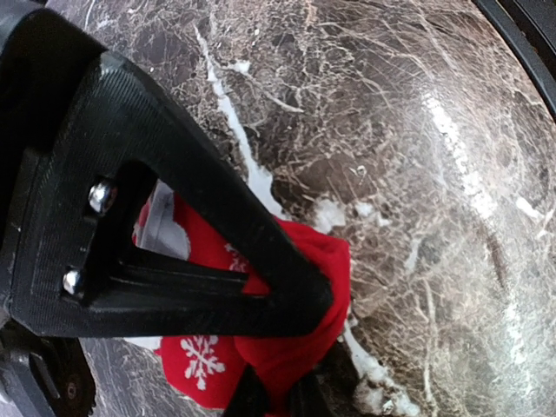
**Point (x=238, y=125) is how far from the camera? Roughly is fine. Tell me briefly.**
In this image, the depth of point (x=238, y=125) is roughly 12 centimeters.

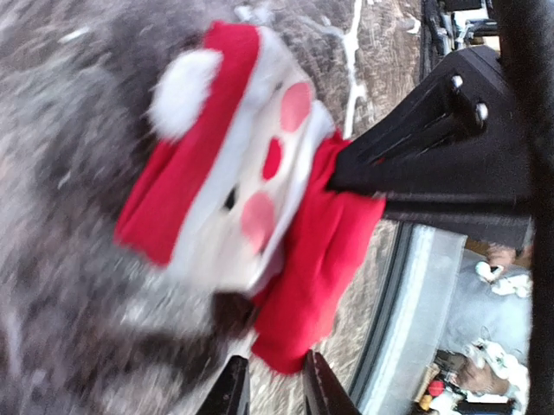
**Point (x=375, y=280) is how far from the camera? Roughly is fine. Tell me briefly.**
In this image, the depth of point (x=375, y=280) is roughly 19 centimeters.

